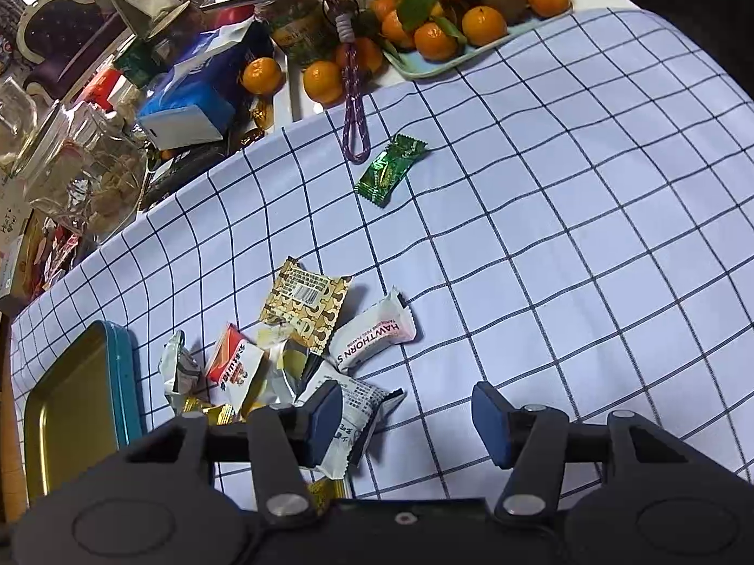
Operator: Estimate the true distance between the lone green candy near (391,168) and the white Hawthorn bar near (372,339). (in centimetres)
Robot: 12.6 cm
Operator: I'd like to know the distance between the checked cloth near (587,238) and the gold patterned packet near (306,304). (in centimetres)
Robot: 18.0 cm
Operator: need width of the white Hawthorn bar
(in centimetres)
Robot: 2.6 cm
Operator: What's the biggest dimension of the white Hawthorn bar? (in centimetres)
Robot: 5.9 cm
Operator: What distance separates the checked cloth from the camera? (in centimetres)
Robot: 22.7 cm
